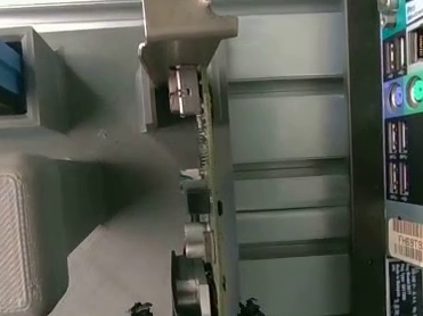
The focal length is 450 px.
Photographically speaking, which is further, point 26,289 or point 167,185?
point 167,185

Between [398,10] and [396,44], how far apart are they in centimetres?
1.3

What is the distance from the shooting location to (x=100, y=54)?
0.208 m

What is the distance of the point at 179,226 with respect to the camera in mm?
211

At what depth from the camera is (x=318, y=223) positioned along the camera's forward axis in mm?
223

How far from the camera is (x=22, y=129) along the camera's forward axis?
188 mm

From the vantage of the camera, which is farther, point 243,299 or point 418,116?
point 243,299

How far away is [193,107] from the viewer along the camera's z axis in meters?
0.133

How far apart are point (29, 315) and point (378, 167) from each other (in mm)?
176

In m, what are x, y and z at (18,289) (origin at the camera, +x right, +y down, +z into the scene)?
(-0.031, 0.021, 0.069)

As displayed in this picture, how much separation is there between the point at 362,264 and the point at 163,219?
95 millimetres

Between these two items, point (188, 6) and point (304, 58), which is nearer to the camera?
point (188, 6)

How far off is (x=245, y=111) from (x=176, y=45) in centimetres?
12.4

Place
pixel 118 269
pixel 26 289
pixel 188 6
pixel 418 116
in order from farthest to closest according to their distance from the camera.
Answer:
pixel 118 269 → pixel 418 116 → pixel 188 6 → pixel 26 289

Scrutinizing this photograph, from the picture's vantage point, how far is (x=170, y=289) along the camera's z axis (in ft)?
0.687

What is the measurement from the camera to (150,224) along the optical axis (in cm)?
20.9

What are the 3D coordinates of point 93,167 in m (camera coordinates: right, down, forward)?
(-0.053, 0.004, 0.196)

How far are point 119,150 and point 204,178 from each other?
0.079m

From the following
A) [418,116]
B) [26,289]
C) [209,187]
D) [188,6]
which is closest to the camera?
[26,289]

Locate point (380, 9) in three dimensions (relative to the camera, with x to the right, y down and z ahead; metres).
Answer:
(0.072, -0.063, 0.202)

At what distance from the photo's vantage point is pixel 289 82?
22.2 centimetres

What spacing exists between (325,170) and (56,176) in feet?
0.539

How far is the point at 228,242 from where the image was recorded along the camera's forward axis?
0.707ft
